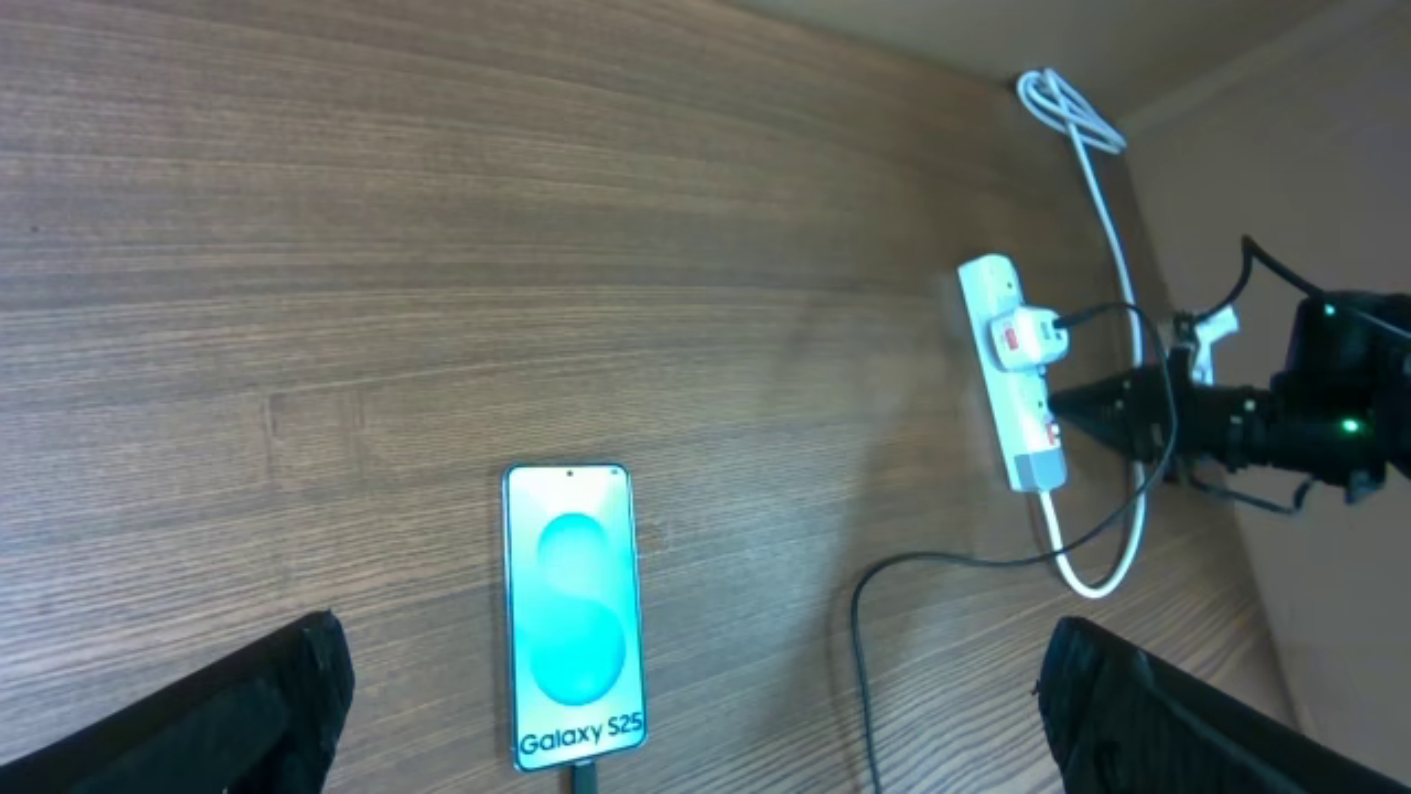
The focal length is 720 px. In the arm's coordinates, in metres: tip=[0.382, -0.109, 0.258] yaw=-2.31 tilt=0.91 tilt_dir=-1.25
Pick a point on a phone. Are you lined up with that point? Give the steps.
Phone: at (569, 530)
Where the gripper would land if it went straight down: (377, 630)
Offset right in the image ≈ 0.085 m
Offset up in the image ≈ 0.049 m
Image right, in the arm's axes = (cos(yaw), sin(yaw)) = (cos(-2.31), sin(-2.31)) = (-0.674, -0.739)
Image up, in the arm's axes = (-sin(yaw), cos(yaw)) = (0.739, -0.674)
Move = offset right * image right + offset up * image up = 0.085 * (-0.674, -0.739) + 0.049 * (0.739, -0.674) = (-0.021, -0.096) m
New position = tip + move = (0.382, -0.109) + (-0.021, -0.096) = (0.361, -0.205) m
Length of the move = sqrt((-0.021)^2 + (-0.096)^2) = 0.098 m
Lined up (within 0.02 m)? 0.098 >= 0.02, so no
